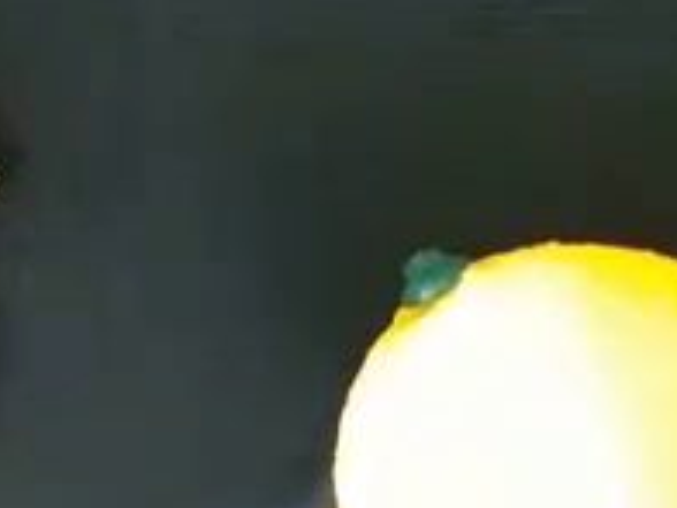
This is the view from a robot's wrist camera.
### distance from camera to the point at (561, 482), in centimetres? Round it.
9 centimetres.

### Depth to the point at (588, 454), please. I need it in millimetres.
90 millimetres.

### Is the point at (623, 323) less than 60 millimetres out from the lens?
Nope.

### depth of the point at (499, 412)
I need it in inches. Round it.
4 inches.

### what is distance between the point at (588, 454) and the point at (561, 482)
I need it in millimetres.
3 millimetres.

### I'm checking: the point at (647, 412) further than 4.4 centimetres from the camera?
Yep.

